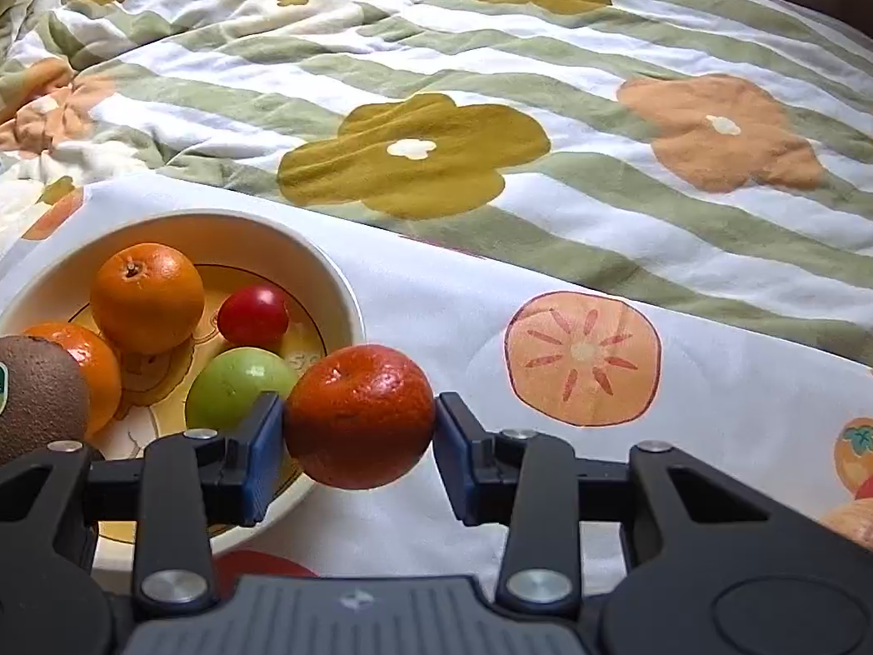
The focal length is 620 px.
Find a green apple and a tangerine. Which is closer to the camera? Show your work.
Green apple: pixel (227, 387), depth ≈ 23.4 cm
Tangerine: pixel (148, 297), depth ≈ 28.1 cm
Depths: 23.4 < 28.1
Answer: green apple
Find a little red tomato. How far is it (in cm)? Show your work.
Location: (255, 316)
Edges: (218, 311), (288, 319)
Span in pixels = sqrt((288 - 218)^2 + (319 - 311)^2) = 70 px
Actual span ≈ 3.5 cm
Distance = focal length * actual span / span in pixels = 620 * 3.5 / 70 = 31.0 cm
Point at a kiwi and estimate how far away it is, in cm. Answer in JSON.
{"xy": [19, 399], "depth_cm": 16.2}
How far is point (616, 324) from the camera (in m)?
0.300
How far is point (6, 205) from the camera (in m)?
0.715
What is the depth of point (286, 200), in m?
0.673
